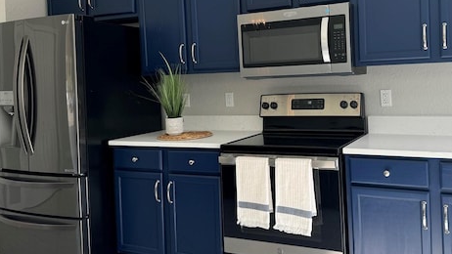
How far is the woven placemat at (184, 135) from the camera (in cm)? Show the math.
Endpoints: (157, 137), (212, 134)
Actual size ≈ 38.0 cm
Size in the image = sqrt((212 - 157)^2 + (137 - 134)^2) = 55 px
Focal length ≈ 440 px
Distance from the camera = focal length * actual size / size in the image = 440 * 38.0 / 55 = 304.0 cm
